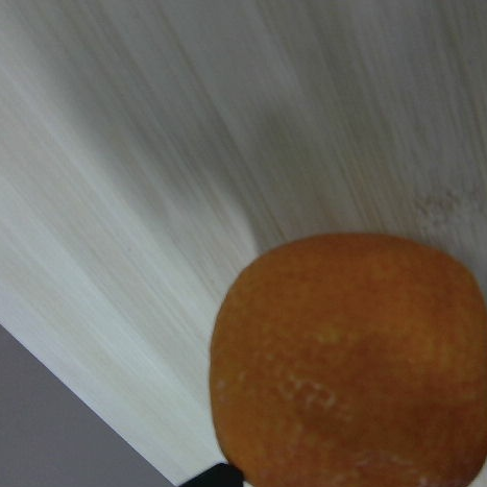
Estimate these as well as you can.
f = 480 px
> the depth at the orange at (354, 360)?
Roughly 4.6 in
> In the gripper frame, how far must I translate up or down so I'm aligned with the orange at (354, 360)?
1.4 in up
